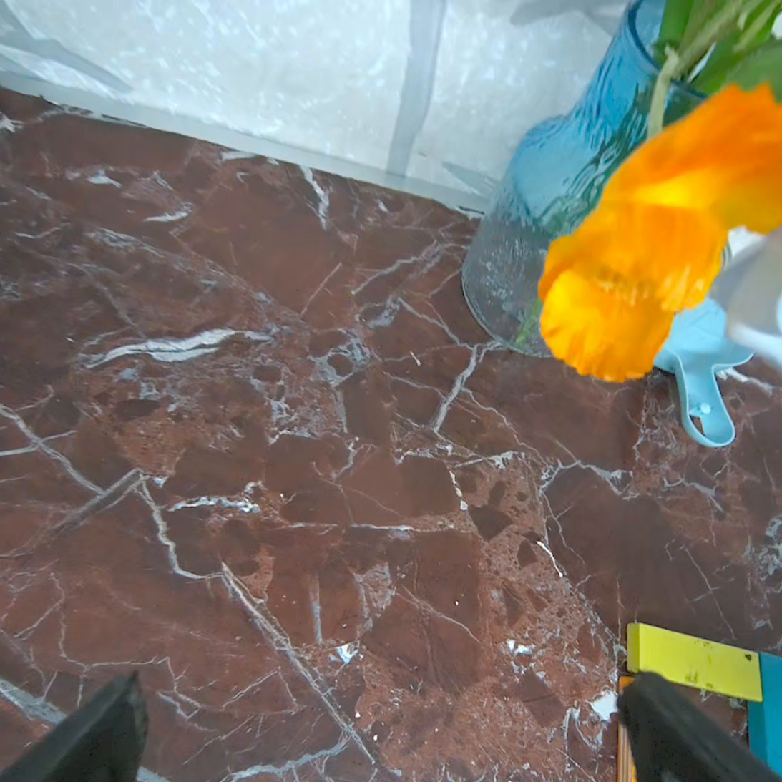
Prompt: Need the left-right offset of the yellow bar at (695, 663) wrt the fingertips. A rough figure will do.
Response: right by 21 cm

Prompt: The teal bar at (776, 717) — left of the gripper or not? Write 1 for yes and 0 for no.
Response: 0

Prompt: How far does the arm still need to advance before the fingertips are even with the yellow bar at (695, 663)? A rough figure will do.
Response: 16 cm

Prompt: How far must the jaws travel forward to reach the level of the teal bar at (776, 717)? A rough figure will do.
Response: 14 cm

Prompt: how far is the teal bar at (776, 717) off the gripper line vertically in the hand cam
A rough figure will do.
Response: down by 21 cm

